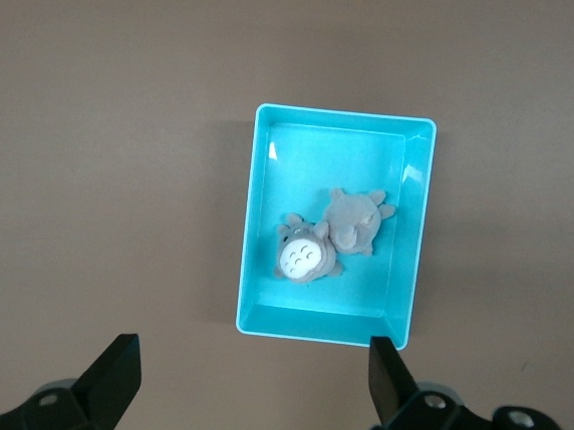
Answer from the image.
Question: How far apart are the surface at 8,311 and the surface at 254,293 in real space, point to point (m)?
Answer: 0.432 m.

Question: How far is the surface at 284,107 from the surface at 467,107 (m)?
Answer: 0.302 m.

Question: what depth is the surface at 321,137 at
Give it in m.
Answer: 0.625 m.

